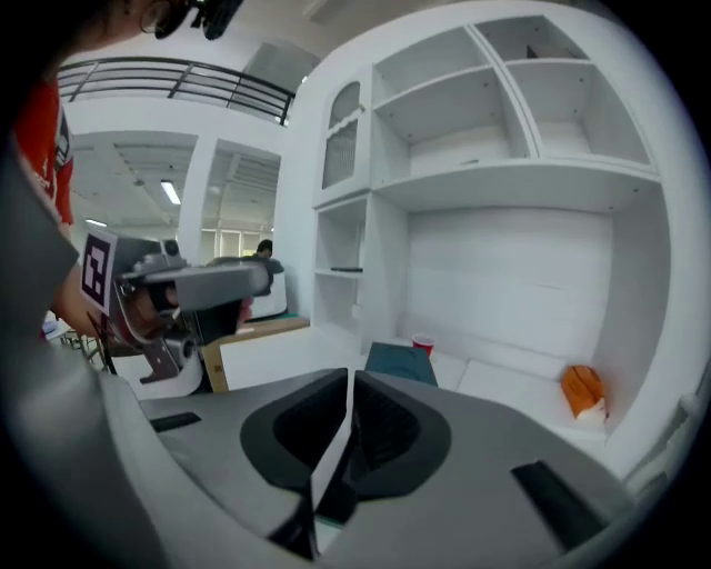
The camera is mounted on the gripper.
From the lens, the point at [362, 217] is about 64 centimetres away.
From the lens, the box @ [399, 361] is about 35 centimetres away.
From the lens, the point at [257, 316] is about 108 centimetres away.
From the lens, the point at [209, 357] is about 58 centimetres away.
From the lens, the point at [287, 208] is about 143 centimetres away.
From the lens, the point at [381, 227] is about 48 centimetres away.
